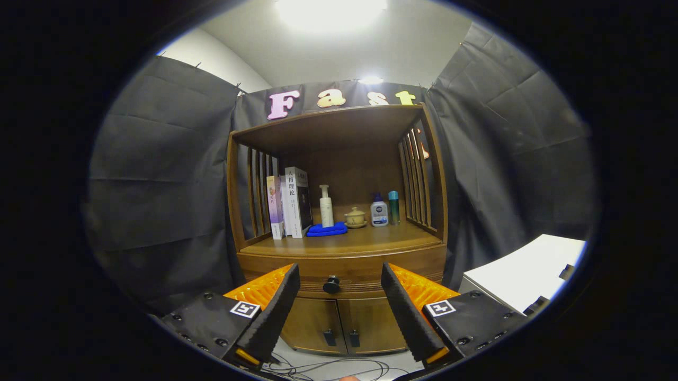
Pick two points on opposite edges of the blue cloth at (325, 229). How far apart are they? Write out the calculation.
True size ~ 13.4 cm
Edges: (308, 231), (347, 227)
Apparent size = sqrt((347 - 308)**2 + (231 - 227)**2) = 39 px
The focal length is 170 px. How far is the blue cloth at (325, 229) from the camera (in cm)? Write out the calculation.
Depth = focal length * true size / apparent size = 170 * 13.4 / 39 = 58.4 cm
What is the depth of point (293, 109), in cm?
126.8
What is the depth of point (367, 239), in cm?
48.1
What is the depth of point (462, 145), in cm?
99.1
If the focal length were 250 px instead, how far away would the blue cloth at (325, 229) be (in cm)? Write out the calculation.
Depth = focal length * true size / apparent size = 250 * 13.4 / 39 = 85.9 cm
